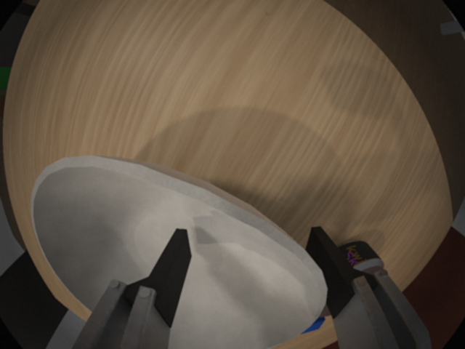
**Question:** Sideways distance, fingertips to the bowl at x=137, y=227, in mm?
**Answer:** It's 82 millimeters left.

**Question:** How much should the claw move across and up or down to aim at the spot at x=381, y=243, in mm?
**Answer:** Move 153 millimeters right and 39 millimeters down to align with the spot at x=381, y=243.

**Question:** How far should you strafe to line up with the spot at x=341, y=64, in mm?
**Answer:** Roughly 59 millimeters right.

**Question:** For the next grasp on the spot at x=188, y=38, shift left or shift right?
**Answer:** Left for the spot at x=188, y=38.

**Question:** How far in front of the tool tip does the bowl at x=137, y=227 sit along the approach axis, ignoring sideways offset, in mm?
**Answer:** Close to 12 millimeters.

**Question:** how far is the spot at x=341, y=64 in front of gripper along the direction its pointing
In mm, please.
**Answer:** That'd be 15 millimeters.

